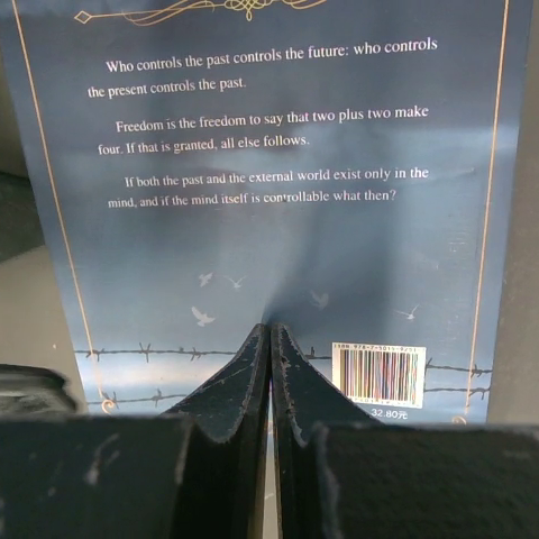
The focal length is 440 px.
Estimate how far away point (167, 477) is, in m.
0.031
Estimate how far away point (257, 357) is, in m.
0.109
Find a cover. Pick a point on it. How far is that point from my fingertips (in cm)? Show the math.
Where the fingertips would meet: pixel (270, 333), depth ≈ 14.9 cm
Cover: pixel (245, 163), depth ≈ 13.1 cm
Forward = object depth − fingertip depth = 13.1 − 14.9 = -1.8 cm
Right of the fingertips ≈ -0.7 cm
Down from the fingertips ≈ -5.3 cm
Distance = √(forward² + right² + down²) = √((-1.8)² + (-0.7)² + (-5.3)²) = 5.6 cm
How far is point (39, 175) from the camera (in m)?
0.139
